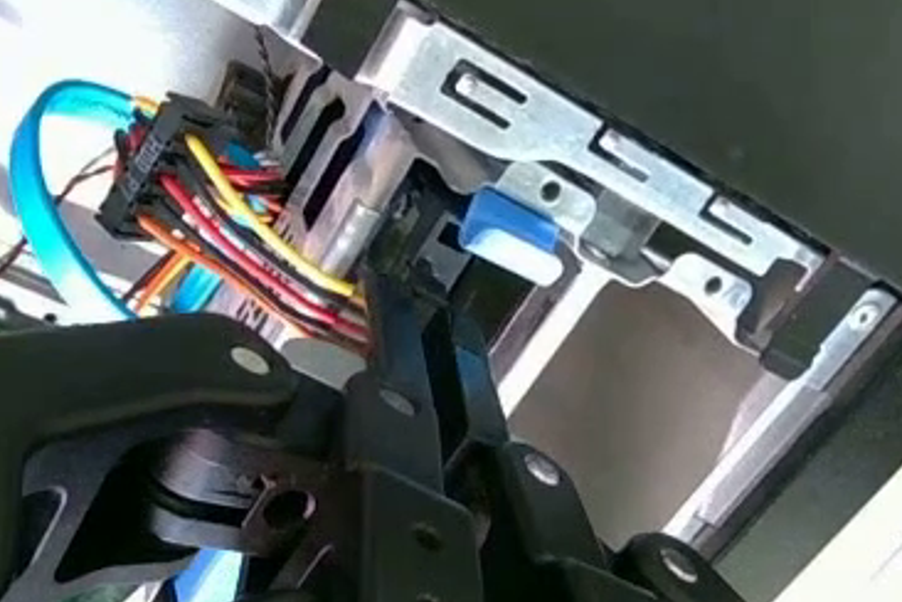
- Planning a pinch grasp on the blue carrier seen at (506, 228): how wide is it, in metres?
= 0.010
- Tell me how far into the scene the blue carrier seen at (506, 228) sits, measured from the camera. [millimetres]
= 154
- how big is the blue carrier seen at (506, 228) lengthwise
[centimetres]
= 1.7
